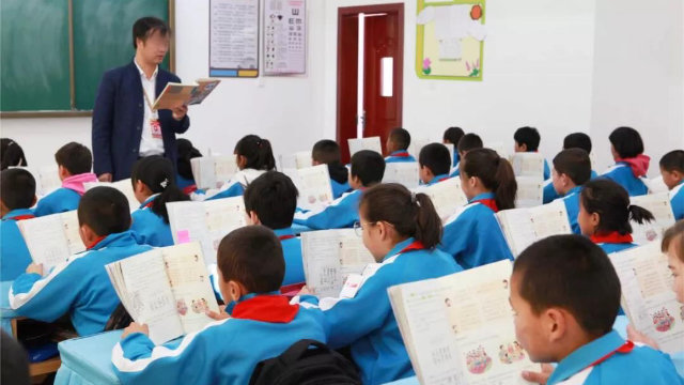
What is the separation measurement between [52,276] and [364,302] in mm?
1040

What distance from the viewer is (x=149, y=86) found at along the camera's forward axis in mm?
4586

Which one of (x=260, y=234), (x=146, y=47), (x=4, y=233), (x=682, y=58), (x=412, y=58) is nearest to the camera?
(x=260, y=234)

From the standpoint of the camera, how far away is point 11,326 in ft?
9.01

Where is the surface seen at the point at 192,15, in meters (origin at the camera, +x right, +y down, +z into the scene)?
(-1.45, -1.72, 7.98)

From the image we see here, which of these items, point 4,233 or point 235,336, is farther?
point 4,233

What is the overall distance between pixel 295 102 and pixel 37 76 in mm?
3017

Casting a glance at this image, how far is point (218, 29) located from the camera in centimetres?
820

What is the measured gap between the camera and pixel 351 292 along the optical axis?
2.24 m

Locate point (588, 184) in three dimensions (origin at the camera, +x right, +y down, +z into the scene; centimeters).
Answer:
(90, -3, 299)

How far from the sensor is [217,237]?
128 inches

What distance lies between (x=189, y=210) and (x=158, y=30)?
5.03 ft

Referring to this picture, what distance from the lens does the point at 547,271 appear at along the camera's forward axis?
4.60 feet

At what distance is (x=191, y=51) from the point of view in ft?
26.4

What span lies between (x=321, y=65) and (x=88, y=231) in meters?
6.82

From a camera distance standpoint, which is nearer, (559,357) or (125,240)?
(559,357)

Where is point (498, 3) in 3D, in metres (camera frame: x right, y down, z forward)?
(1.47, -1.77, 7.70)

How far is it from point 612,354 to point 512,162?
5.00 metres

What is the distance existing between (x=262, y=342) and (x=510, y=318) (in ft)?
1.83

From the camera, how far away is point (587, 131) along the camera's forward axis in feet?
23.3

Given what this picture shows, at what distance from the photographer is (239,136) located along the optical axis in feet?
27.9

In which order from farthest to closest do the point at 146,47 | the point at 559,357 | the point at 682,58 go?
the point at 682,58
the point at 146,47
the point at 559,357
